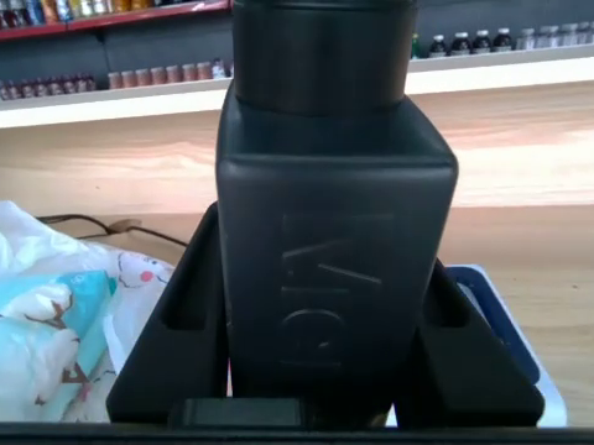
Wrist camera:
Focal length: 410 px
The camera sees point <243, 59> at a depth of 6.4cm.
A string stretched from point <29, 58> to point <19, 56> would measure 5.3cm.
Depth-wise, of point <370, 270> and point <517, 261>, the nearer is point <370, 270>.
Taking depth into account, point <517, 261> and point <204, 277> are 39.2cm apart.
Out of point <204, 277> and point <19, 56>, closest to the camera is point <204, 277>.
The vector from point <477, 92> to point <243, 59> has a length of 45.3cm.
